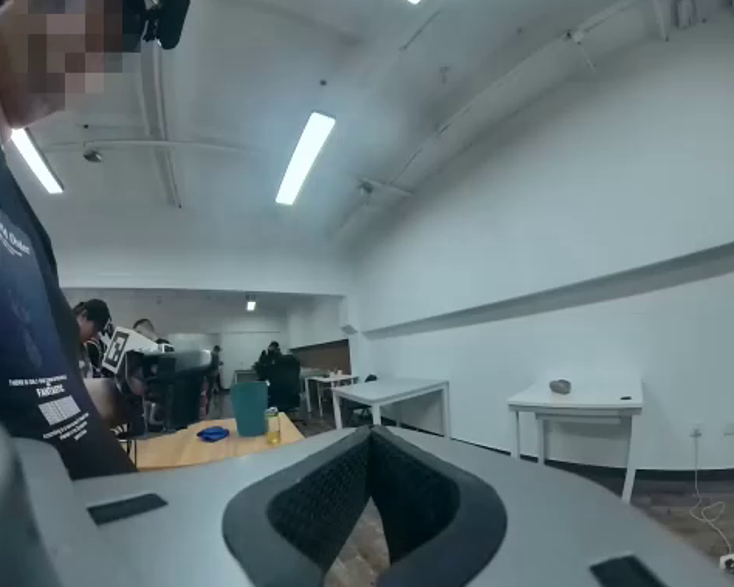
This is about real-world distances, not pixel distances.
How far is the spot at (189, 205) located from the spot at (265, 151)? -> about 1.68 metres
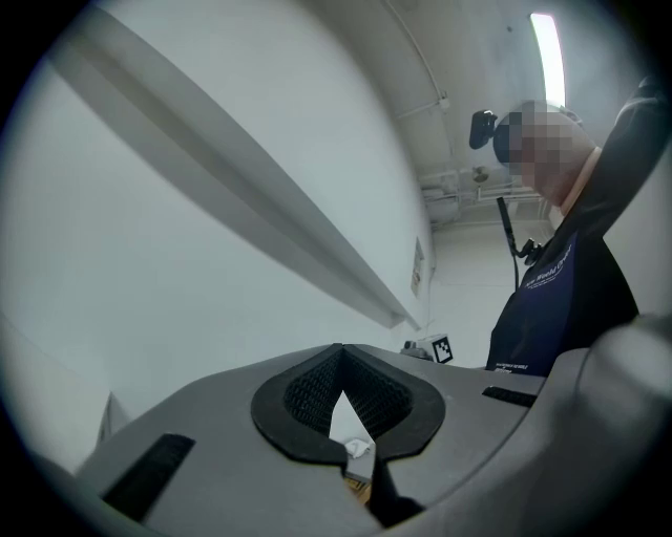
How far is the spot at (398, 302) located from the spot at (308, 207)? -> about 0.92 metres
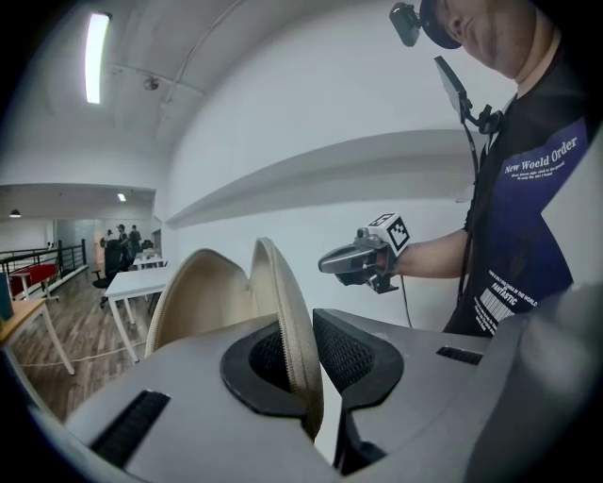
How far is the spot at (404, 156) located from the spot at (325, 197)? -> about 0.36 metres
